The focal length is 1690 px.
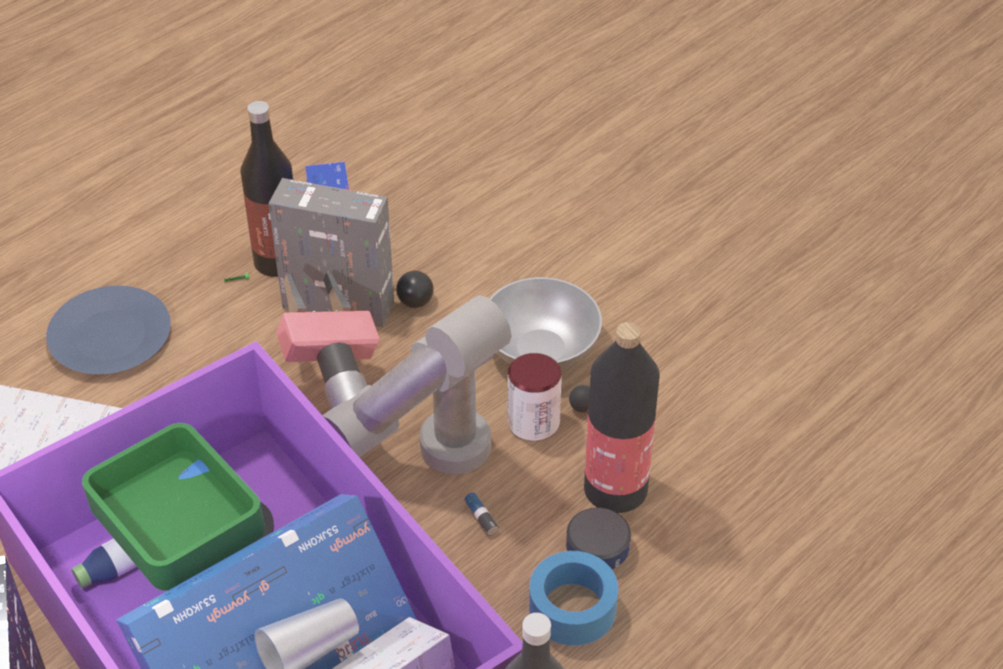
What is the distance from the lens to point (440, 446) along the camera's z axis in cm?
231.5

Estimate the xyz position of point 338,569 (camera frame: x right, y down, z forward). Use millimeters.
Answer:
(-198, 285, 2049)

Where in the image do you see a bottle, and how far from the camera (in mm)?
(262, 186), 2458 mm

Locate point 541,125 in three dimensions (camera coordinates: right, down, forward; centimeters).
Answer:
(6.8, -35.3, 284.6)

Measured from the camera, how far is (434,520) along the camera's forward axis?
2.270 m

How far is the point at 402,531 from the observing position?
2082 millimetres

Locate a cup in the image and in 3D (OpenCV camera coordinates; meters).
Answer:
[305, 635], at (-0.228, 0.351, 1.965)

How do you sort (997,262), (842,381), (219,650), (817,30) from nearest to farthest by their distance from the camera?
(219,650)
(842,381)
(997,262)
(817,30)

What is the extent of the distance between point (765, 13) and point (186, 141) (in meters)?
1.069

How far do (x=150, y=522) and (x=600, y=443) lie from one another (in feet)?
1.908

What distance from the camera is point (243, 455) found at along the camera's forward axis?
7.690 ft

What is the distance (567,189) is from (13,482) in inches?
40.71

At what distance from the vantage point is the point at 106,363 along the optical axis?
2457mm

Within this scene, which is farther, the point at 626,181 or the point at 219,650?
the point at 626,181

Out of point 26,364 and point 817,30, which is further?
point 817,30

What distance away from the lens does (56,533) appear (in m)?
2.234

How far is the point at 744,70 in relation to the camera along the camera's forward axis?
116.21 inches

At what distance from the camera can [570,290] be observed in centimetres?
250.0

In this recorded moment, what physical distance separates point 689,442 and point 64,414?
34.90 inches
